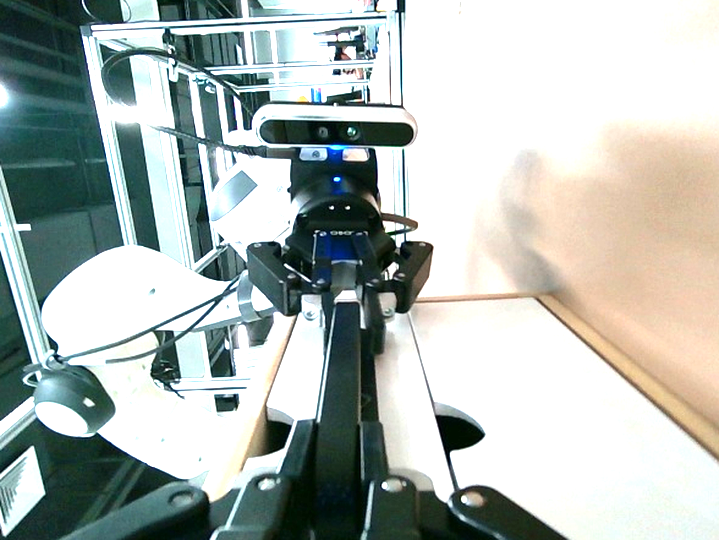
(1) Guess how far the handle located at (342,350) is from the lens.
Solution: 19.9cm
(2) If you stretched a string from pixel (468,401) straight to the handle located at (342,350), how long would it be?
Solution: 6.8cm
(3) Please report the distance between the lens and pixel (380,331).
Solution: 24.8cm
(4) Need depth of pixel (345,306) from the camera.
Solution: 24.5cm
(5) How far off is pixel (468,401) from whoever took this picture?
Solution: 22.0cm
